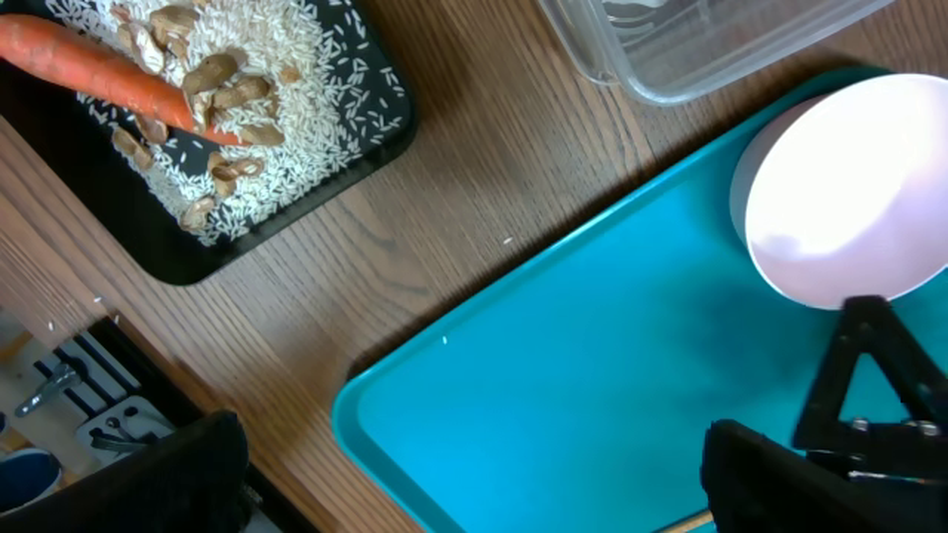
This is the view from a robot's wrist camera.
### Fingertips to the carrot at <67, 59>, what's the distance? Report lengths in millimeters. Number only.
297

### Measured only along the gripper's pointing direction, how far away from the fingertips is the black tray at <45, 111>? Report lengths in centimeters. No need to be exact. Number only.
21

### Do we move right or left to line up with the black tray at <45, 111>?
left

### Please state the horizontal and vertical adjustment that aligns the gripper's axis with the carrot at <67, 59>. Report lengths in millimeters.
212 left; 61 up

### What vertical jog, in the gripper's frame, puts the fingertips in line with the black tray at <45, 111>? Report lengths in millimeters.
33 up

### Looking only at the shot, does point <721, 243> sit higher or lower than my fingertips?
higher

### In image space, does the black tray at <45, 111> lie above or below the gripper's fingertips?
above

